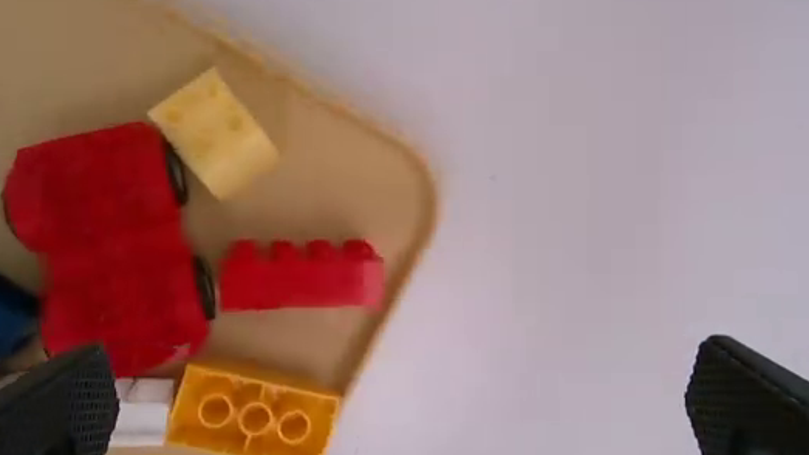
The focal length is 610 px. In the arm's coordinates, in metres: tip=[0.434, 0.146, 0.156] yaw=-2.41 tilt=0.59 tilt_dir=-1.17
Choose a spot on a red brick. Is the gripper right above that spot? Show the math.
Red brick: at (303, 277)
Spot straight below the gripper: (324, 277)
Error right in the picture ≈ -0.009 m
Error up in the picture ≈ 0.001 m
Picture right, in the arm's axes = (cos(yaw), sin(yaw)) = (cos(-2.41), sin(-2.41)) = (-0.744, -0.668)
Picture up, in the arm's axes = (-sin(yaw), cos(yaw)) = (0.668, -0.744)
Move = error right * picture right + error up * picture up = -0.009 * (-0.744, -0.668) + 0.001 * (0.668, -0.744) = (0.007, 0.005) m
New position = tip + move = (0.434, 0.146) + (0.007, 0.005) = (0.441, 0.151) m
Length of the move = sqrt(0.007^2 + 0.005^2) = 0.009 m
Lined up (within 0.02 m)? 0.009 < 0.02, so yes
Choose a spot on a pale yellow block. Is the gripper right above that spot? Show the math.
Pale yellow block: at (214, 132)
Spot straight below the gripper: (324, 277)
Error right in the picture ≈ -0.045 m
Error up in the picture ≈ 0.059 m
Picture right, in the arm's axes = (cos(yaw), sin(yaw)) = (cos(-2.41), sin(-2.41)) = (-0.744, -0.668)
Picture up, in the arm's axes = (-sin(yaw), cos(yaw)) = (0.668, -0.744)
Move = error right * picture right + error up * picture up = -0.045 * (-0.744, -0.668) + 0.059 * (0.668, -0.744) = (0.073, -0.014) m
New position = tip + move = (0.434, 0.146) + (0.073, -0.014) = (0.507, 0.132) m
Length of the move = sqrt(0.073^2 + (-0.014)^2) = 0.074 m
Lined up (within 0.02 m)? 0.074 >= 0.02, so no
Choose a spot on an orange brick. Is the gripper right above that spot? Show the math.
Orange brick: at (254, 417)
Spot straight below the gripper: (324, 277)
Error right in the picture ≈ -0.027 m
Error up in the picture ≈ -0.056 m
Picture right, in the arm's axes = (cos(yaw), sin(yaw)) = (cos(-2.41), sin(-2.41)) = (-0.744, -0.668)
Picture up, in the arm's axes = (-sin(yaw), cos(yaw)) = (0.668, -0.744)
Move = error right * picture right + error up * picture up = -0.027 * (-0.744, -0.668) + (-0.056) * (0.668, -0.744) = (-0.017, 0.060) m
New position = tip + move = (0.434, 0.146) + (-0.017, 0.060) = (0.417, 0.206) m
Length of the move = sqrt((-0.017)^2 + 0.060^2) = 0.062 m
Lined up (within 0.02 m)? 0.062 >= 0.02, so no
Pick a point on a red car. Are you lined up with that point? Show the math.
Red car: at (110, 245)
Spot straight below the gripper: (324, 277)
Error right in the picture ≈ -0.081 m
Error up in the picture ≈ 0.015 m
Picture right, in the arm's axes = (cos(yaw), sin(yaw)) = (cos(-2.41), sin(-2.41)) = (-0.744, -0.668)
Picture up, in the arm's axes = (-sin(yaw), cos(yaw)) = (0.668, -0.744)
Move = error right * picture right + error up * picture up = -0.081 * (-0.744, -0.668) + 0.015 * (0.668, -0.744) = (0.070, 0.043) m
New position = tip + move = (0.434, 0.146) + (0.070, 0.043) = (0.504, 0.189) m
Length of the move = sqrt(0.070^2 + 0.043^2) = 0.082 m
Lined up (within 0.02 m)? 0.082 >= 0.02, so no
